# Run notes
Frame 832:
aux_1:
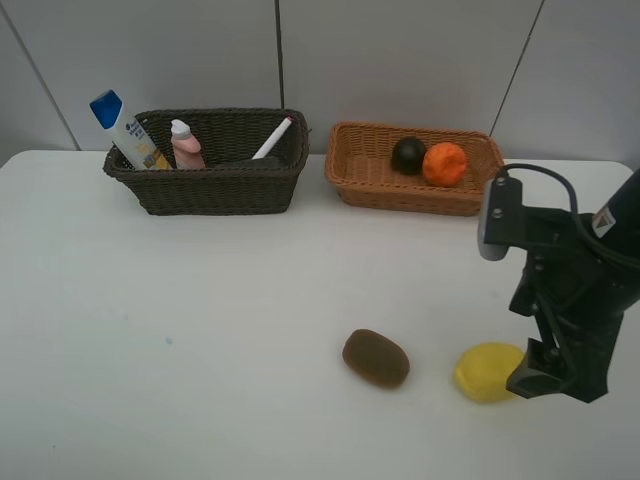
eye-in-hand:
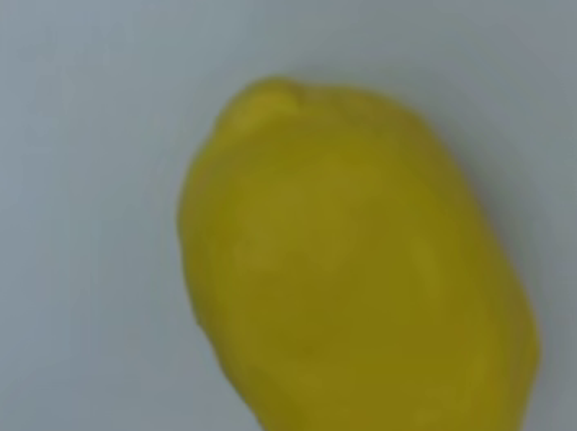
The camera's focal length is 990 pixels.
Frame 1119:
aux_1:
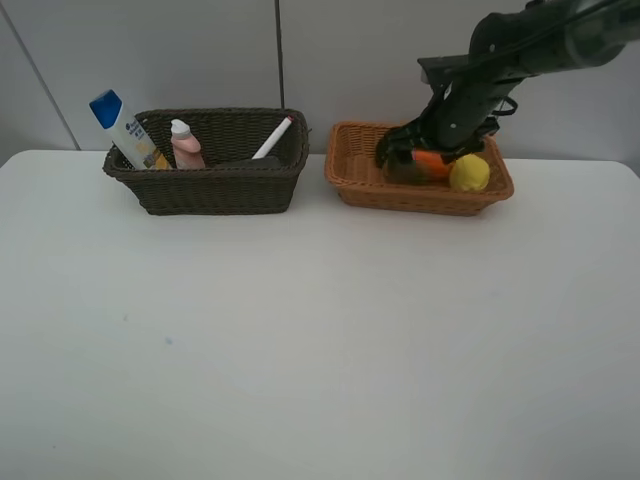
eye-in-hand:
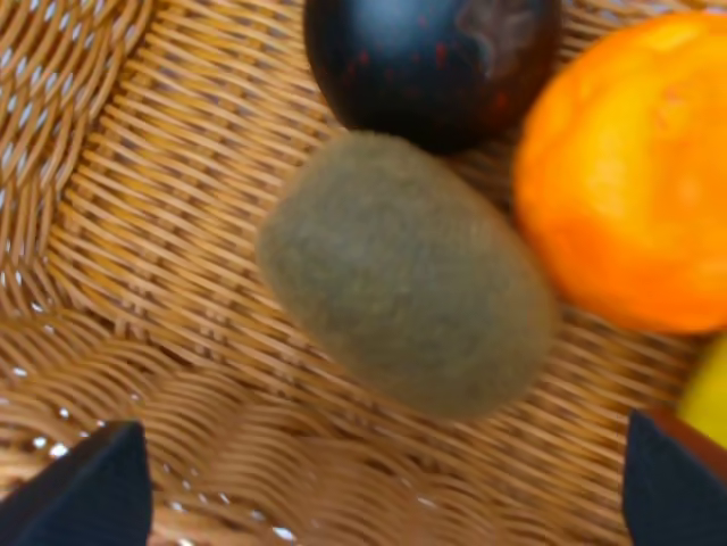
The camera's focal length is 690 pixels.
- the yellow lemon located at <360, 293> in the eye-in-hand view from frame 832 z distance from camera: 0.18 m
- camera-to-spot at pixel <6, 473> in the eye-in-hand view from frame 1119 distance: 0.15 m
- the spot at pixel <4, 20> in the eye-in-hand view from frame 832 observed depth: 0.22 m
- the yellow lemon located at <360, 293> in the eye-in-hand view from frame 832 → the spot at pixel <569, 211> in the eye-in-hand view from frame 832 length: 0.08 m
